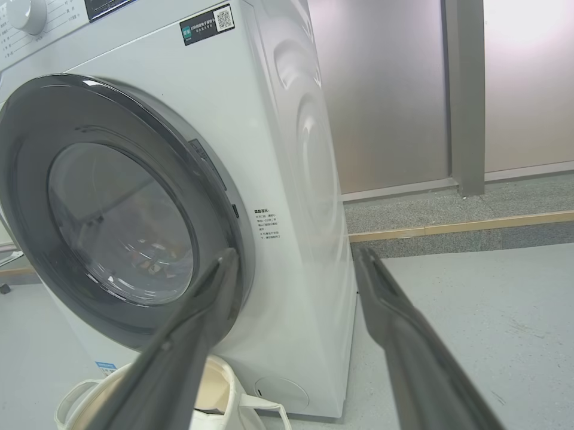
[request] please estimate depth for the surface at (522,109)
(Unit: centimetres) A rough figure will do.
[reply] Close to 105 centimetres.
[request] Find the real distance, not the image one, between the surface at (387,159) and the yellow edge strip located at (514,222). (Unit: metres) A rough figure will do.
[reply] Just about 0.53 metres.
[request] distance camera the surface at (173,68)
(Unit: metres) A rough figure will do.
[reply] About 0.37 metres from the camera.
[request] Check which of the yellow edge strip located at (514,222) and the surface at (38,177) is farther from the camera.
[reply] That's the yellow edge strip located at (514,222).
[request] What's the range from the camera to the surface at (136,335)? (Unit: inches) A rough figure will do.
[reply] It's 20 inches away.
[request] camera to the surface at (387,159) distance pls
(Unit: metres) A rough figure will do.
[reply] About 1.27 metres.
